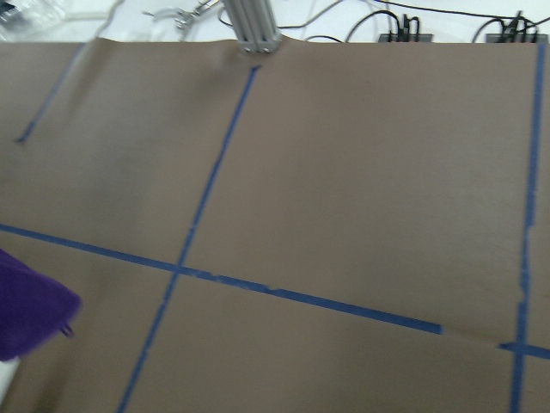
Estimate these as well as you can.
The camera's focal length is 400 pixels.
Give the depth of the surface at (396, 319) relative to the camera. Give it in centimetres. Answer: approx. 42.7 centimetres
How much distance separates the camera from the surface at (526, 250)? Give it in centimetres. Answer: approx. 42.4 centimetres
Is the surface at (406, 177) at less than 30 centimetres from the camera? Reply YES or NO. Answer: NO
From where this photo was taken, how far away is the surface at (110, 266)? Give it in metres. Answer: approx. 0.547 metres
